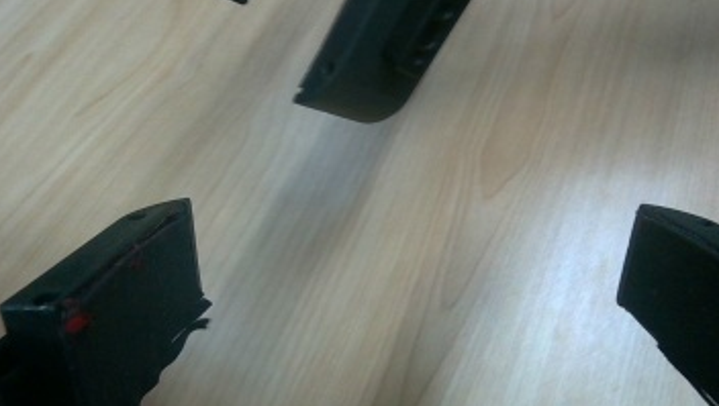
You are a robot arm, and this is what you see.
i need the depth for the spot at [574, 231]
I'd estimate 20.8 cm.

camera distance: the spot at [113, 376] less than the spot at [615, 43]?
Yes

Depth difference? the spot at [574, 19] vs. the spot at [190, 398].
I'd say 7.4 cm.

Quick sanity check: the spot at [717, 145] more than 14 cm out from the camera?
Yes

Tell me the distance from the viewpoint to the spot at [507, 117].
It's 23.6 cm away.

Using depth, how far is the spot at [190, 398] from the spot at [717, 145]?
About 28.1 cm, straight-line.

